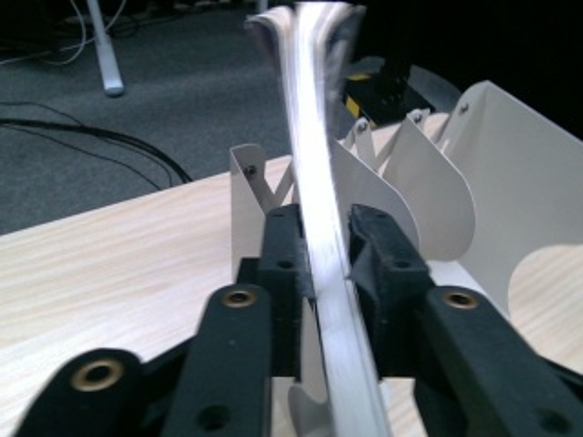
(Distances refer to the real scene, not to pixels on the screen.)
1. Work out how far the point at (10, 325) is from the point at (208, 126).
127 cm
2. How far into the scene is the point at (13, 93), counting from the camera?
Depth: 153 cm.
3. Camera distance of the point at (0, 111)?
Estimated at 146 cm.
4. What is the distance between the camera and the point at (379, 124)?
About 156 cm.
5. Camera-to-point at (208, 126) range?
Looks like 152 cm.
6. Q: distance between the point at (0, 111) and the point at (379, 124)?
I get 143 cm.
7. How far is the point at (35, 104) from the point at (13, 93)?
About 12 cm, straight-line.
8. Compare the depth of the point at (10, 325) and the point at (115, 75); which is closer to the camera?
The point at (10, 325), by the look of it.
